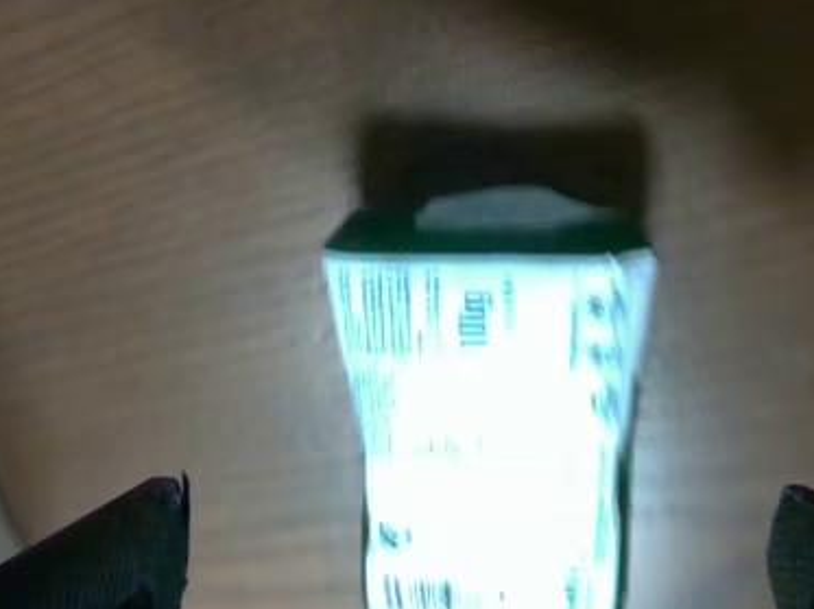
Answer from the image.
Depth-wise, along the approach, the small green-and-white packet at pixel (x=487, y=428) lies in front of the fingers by 0.03 m.
